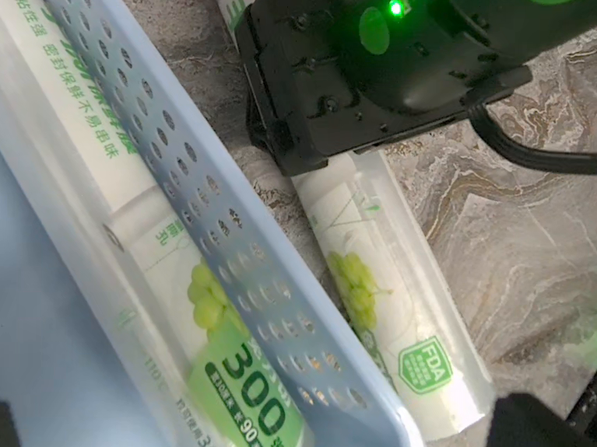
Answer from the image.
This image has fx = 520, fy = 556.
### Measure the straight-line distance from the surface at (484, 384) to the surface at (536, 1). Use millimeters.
~169 millimeters

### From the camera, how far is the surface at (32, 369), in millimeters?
~217 millimeters

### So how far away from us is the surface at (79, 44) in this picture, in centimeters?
~22.1 centimeters

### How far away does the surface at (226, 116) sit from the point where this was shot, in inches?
~10.8 inches

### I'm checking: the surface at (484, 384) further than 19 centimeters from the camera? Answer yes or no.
yes

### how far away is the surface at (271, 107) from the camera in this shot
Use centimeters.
~22.4 centimeters

